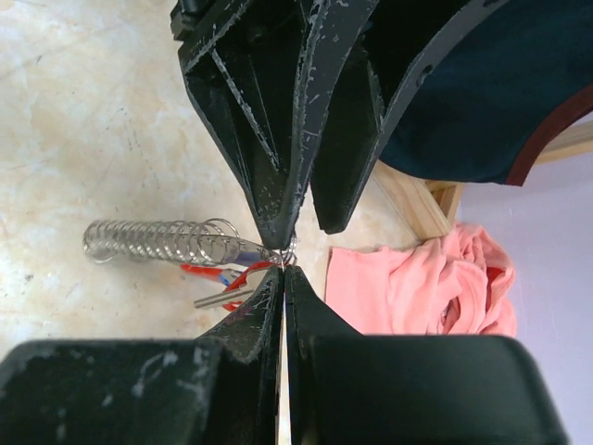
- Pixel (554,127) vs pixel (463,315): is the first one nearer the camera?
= Yes
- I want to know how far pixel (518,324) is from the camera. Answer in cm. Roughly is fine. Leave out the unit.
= 57
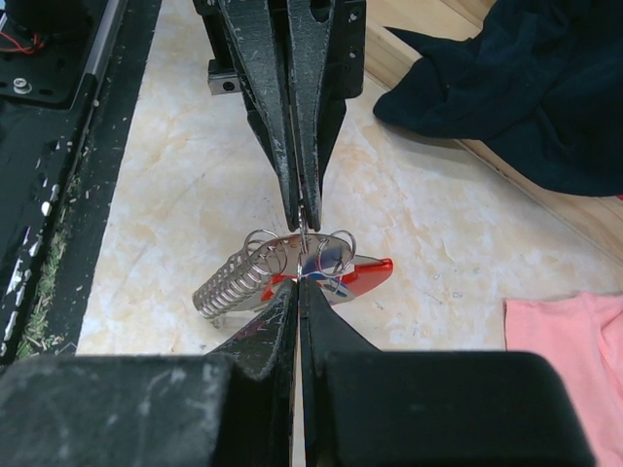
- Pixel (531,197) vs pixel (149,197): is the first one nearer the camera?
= No
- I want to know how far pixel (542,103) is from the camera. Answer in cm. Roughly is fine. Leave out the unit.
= 38
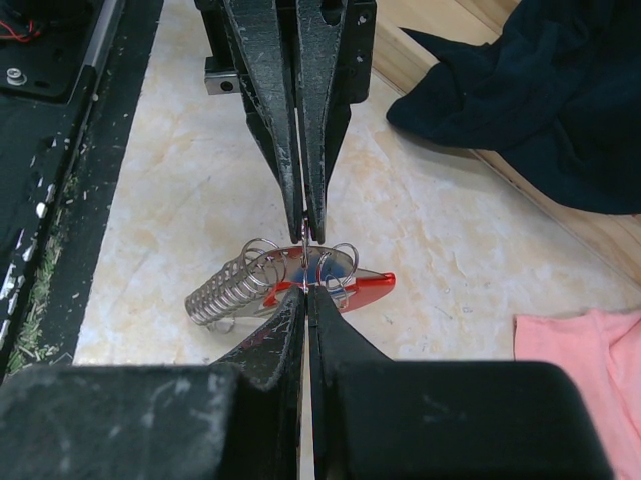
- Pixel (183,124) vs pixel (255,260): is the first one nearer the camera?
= No
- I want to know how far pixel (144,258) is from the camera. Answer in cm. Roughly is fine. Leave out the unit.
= 30
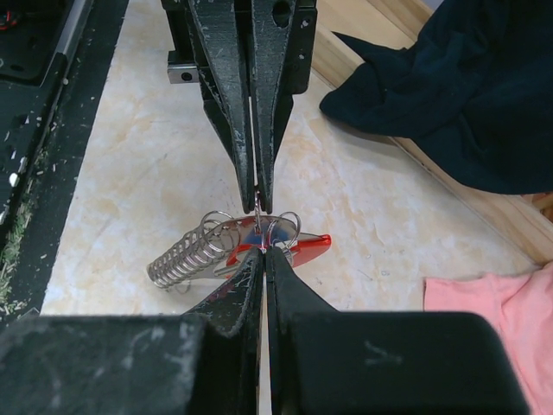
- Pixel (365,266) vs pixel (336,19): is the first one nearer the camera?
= Yes
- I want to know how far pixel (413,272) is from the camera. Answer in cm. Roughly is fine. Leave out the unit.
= 38
